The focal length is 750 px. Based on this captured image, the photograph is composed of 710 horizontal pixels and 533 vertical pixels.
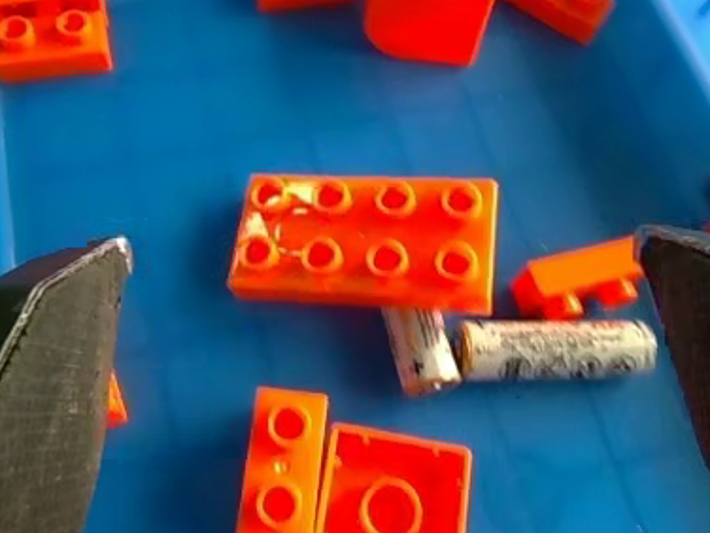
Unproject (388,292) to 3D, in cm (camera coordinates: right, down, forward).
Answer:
(0.7, 0.6, 17.3)

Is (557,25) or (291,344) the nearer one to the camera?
(291,344)

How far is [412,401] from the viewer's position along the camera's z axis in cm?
18.3

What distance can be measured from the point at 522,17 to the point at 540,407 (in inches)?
4.92

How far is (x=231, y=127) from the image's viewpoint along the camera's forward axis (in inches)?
8.24

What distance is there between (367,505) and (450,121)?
11.2 centimetres

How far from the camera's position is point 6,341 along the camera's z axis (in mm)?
68

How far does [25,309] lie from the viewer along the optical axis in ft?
0.235

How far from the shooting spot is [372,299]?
0.174m

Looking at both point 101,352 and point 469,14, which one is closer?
point 101,352

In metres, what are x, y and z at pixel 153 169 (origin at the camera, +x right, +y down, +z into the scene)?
(-0.055, -0.027, 0.201)

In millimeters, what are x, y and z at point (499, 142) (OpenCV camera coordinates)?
(42, -36, 217)

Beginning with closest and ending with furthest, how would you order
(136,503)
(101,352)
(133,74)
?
(101,352) < (136,503) < (133,74)

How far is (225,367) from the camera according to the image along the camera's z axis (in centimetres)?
18.0

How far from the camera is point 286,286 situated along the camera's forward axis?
175 millimetres

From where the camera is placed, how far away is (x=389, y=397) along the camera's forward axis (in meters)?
0.183

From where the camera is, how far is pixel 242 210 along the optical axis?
19.9cm

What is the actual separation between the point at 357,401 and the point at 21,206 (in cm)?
10.2

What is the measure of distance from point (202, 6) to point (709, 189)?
16.1 centimetres

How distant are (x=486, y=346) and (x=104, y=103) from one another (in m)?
0.125

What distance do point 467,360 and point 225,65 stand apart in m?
0.111

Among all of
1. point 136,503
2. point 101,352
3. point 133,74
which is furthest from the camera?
point 133,74
